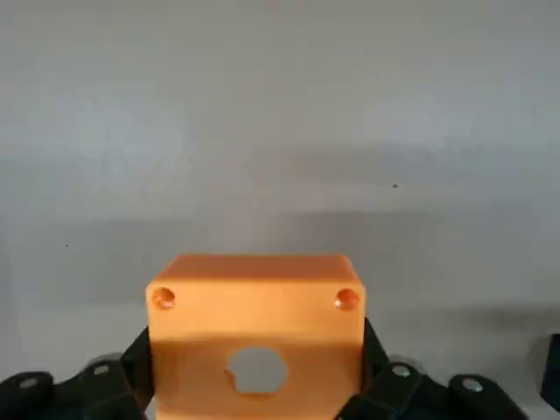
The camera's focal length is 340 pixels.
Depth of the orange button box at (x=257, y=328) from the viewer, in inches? Somewhere near 4.6 in.
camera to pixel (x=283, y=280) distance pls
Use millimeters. Close to 116 mm.
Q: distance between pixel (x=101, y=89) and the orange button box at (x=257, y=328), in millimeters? They're about 258 mm apart.
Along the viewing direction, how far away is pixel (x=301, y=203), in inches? 12.2 in.
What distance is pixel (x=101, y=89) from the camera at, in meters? Roughly 0.279 m.
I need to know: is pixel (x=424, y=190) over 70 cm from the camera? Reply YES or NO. NO
